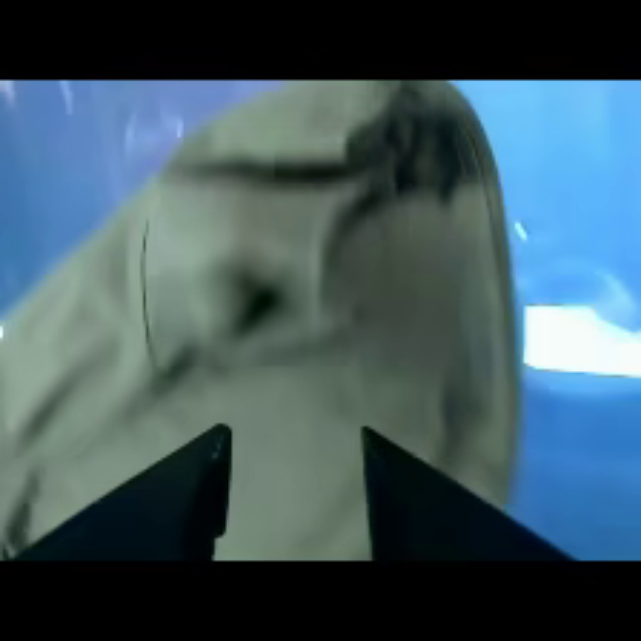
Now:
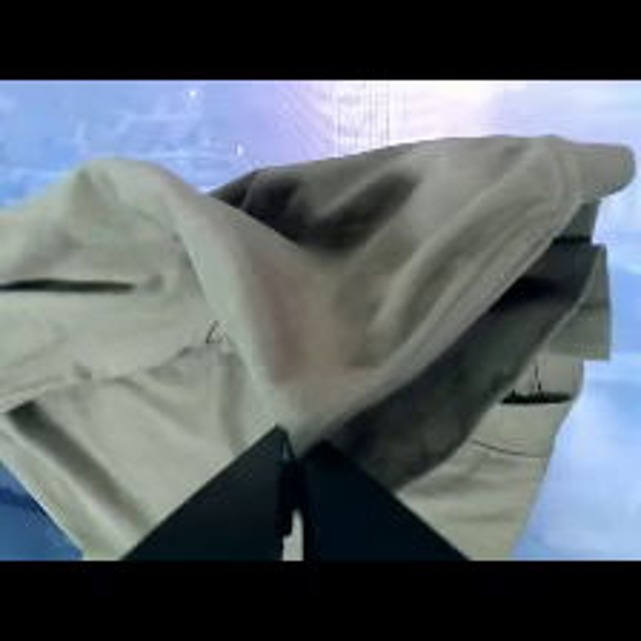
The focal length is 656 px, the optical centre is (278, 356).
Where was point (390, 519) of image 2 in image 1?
on the gripper
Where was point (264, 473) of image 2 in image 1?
on the gripper
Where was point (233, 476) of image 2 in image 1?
on the gripper
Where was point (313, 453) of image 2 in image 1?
on the gripper
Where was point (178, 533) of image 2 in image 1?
on the gripper
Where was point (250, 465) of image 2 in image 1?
on the gripper
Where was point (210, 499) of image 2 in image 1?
on the gripper
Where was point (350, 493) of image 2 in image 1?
on the gripper
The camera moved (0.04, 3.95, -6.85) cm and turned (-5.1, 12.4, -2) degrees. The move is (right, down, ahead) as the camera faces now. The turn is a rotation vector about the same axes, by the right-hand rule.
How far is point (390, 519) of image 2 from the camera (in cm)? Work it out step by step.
In image 1: it moves with the camera, so can't triangulate
Depth ≈ 11.3 cm
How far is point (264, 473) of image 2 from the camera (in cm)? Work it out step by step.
In image 1: it moves with the camera, so can't triangulate
Depth ≈ 13.3 cm
